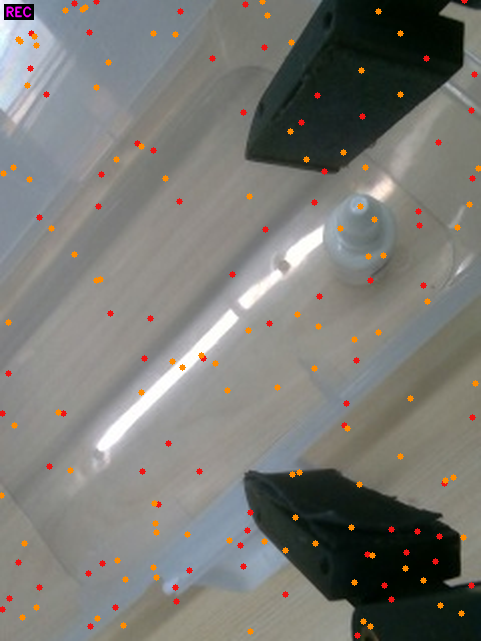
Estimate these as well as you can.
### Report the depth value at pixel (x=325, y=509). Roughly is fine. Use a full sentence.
Along the camera's viewing axis, pixel (x=325, y=509) is 74 mm out.

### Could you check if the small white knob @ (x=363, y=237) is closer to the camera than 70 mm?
no

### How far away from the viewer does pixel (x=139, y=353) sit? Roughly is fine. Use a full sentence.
The estimated depth of pixel (x=139, y=353) from the camera is 266 mm.

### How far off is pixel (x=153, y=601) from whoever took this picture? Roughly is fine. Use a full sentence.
From the viewpoint of this photo, pixel (x=153, y=601) is 251 mm away.

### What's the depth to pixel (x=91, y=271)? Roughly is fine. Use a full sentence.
Looking through the camera, pixel (x=91, y=271) is about 279 mm away.

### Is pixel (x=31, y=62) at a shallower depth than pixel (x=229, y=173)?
no

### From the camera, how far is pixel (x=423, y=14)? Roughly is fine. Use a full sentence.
The range from the camera to pixel (x=423, y=14) is 73 mm.

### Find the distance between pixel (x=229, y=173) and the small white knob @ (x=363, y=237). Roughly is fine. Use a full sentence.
The distance separating pixel (x=229, y=173) and the small white knob @ (x=363, y=237) is roughly 116 mm.

